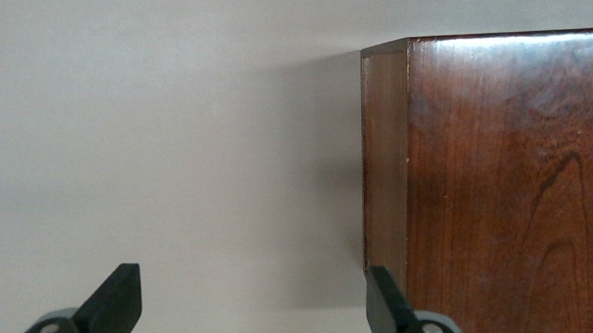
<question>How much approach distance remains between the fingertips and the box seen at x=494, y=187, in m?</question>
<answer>0.206 m</answer>
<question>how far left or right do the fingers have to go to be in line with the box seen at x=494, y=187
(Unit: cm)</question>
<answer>right 21.8 cm</answer>
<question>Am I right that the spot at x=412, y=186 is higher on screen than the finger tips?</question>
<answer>yes</answer>
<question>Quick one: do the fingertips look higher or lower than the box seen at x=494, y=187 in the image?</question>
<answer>lower</answer>
